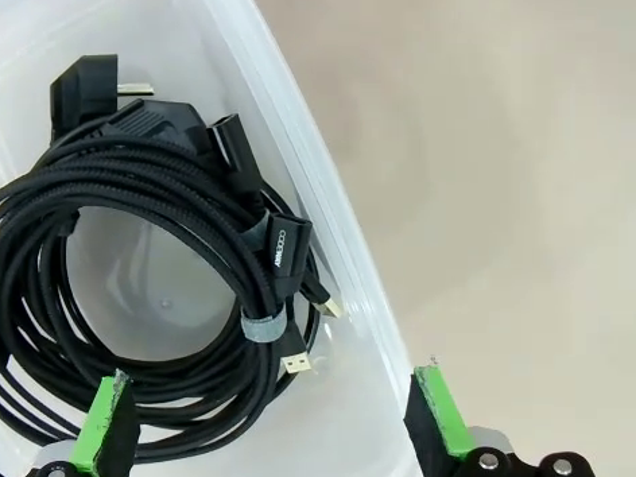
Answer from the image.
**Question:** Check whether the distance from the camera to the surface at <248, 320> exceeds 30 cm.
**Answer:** Nope

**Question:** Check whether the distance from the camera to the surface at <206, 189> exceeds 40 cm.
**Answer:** Nope

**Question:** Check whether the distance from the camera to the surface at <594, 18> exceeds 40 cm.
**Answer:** Nope

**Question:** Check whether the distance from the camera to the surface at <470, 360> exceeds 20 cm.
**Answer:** Yep

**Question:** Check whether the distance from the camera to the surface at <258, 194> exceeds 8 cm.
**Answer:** Yep

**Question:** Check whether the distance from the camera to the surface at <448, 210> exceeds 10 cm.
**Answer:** Yep

